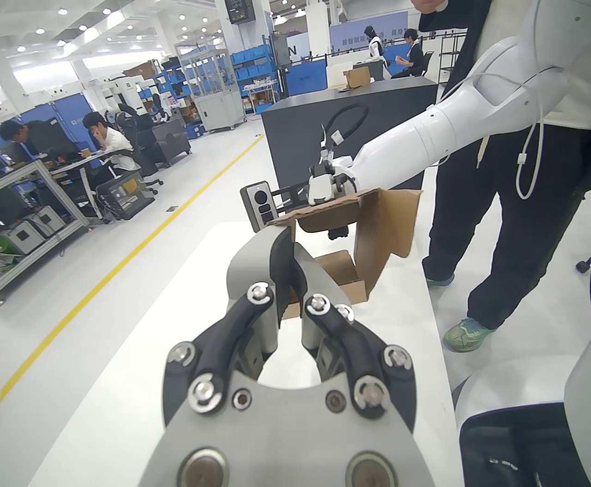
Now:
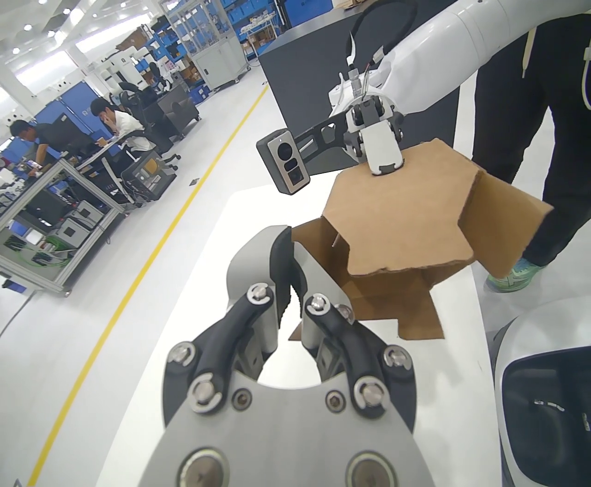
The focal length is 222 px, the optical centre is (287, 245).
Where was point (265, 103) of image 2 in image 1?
[254, 153]
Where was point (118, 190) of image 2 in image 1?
[88, 202]
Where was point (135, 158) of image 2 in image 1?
[116, 175]
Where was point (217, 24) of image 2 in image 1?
[224, 77]
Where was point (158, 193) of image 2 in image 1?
[130, 213]
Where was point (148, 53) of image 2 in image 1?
[154, 85]
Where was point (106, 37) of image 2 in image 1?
[115, 61]
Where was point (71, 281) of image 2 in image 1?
[8, 289]
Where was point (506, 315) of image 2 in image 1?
[461, 373]
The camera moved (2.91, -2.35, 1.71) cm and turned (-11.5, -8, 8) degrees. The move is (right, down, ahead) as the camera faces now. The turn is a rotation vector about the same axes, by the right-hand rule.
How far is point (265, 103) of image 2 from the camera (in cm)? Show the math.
Match in image 1: (254, 153)
Lens distortion: small
With the camera's turn undone = (254, 153) rotated by (11.5, 8, -8) degrees = (266, 101)
Shift in y = 101 - 103 = -2 px, too small to triangulate
Depth: about 320.0 cm
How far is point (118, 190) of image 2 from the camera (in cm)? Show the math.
Match in image 1: (88, 202)
Lens distortion: too large to triangulate
Depth: about 262.3 cm
